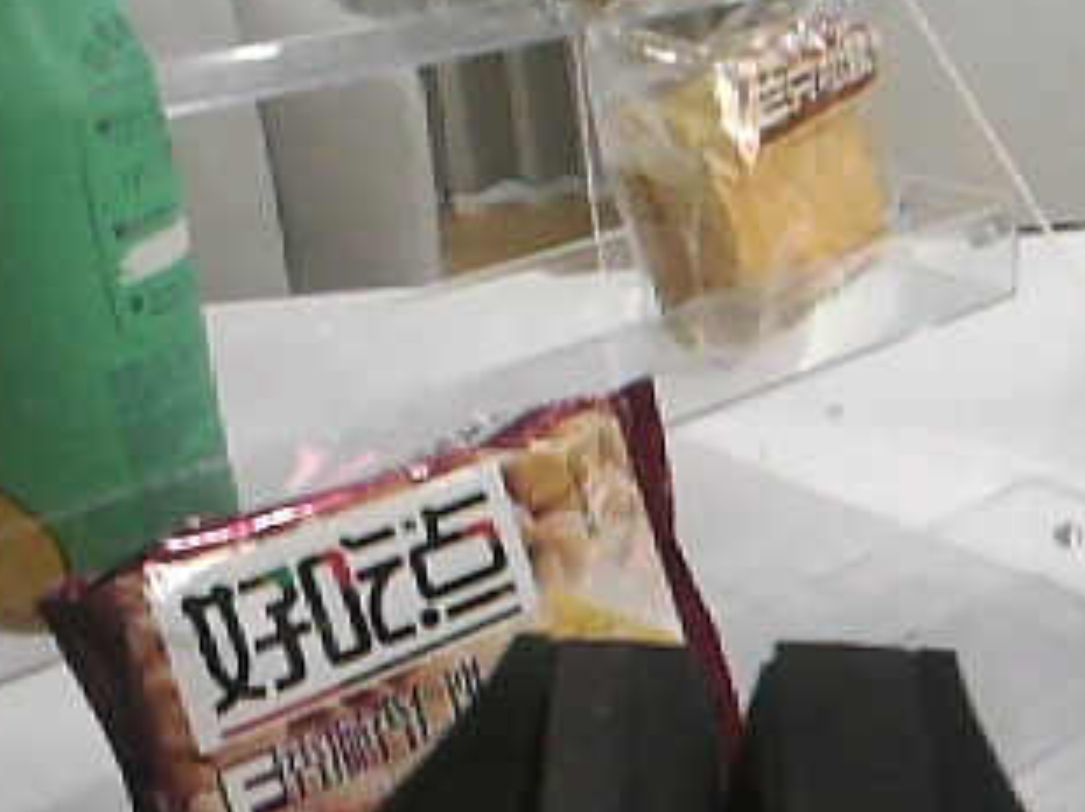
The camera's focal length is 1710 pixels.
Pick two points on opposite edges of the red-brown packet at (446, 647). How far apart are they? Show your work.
Actual size ~ 13.5 cm
Edge pixels: (119, 767), (685, 561)
Size in the image = sqrt((685 - 119)**2 + (767 - 561)**2) = 602 px
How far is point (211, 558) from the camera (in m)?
0.340
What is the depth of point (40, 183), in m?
0.341
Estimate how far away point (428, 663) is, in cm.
36.2
